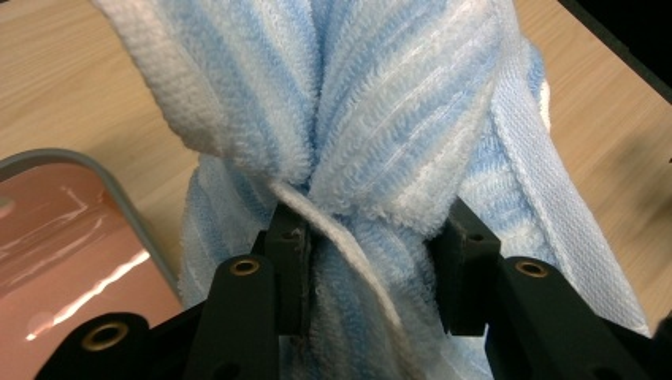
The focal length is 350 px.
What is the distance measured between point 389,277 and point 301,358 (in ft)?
0.097

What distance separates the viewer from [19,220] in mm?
219

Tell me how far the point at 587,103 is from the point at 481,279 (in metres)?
0.411

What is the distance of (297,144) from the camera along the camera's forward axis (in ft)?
0.275

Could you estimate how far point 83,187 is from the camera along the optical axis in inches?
8.78

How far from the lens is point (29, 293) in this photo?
0.804 ft

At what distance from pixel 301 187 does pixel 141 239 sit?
0.134m

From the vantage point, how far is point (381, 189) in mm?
76

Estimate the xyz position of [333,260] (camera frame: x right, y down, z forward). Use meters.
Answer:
(-0.001, 0.017, 0.082)

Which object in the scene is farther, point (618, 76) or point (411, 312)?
point (618, 76)

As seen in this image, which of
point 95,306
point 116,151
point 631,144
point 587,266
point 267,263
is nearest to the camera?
point 267,263

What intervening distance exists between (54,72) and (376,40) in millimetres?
348

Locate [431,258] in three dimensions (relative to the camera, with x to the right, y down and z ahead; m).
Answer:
(0.023, 0.017, 0.083)

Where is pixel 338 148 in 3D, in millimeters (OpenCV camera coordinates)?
(0, -10, 79)

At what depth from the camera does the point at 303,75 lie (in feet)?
0.284

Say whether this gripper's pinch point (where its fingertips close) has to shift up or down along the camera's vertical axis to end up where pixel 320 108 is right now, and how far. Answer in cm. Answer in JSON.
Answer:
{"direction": "up", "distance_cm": 2.8}

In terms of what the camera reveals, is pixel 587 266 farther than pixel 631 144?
No

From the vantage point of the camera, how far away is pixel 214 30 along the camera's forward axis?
0.244ft

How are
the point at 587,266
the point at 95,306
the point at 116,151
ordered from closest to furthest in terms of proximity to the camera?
the point at 587,266, the point at 95,306, the point at 116,151

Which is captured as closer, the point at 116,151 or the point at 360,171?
the point at 360,171

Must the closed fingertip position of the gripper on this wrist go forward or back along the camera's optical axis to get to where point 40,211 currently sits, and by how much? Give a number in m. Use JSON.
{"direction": "forward", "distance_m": 0.110}

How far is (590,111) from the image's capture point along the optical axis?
37.6cm

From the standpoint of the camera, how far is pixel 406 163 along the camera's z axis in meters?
0.076

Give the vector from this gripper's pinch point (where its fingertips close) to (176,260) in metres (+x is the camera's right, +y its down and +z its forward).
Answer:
(-0.134, 0.048, 0.155)

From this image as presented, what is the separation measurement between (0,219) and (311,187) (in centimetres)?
23.7

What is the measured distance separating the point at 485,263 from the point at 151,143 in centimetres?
29.8

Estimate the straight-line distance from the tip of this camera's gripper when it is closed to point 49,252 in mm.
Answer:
264
